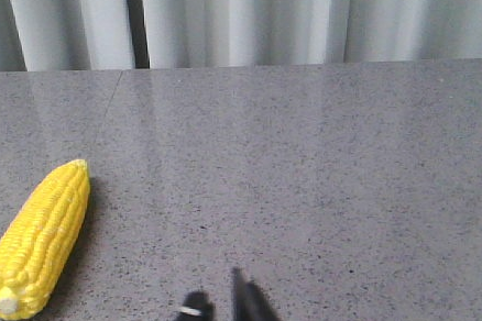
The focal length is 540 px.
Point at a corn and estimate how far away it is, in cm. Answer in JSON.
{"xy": [22, 270], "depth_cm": 35.4}
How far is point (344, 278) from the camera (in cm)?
40.3
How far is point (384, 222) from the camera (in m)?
0.456
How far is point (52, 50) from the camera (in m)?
0.763
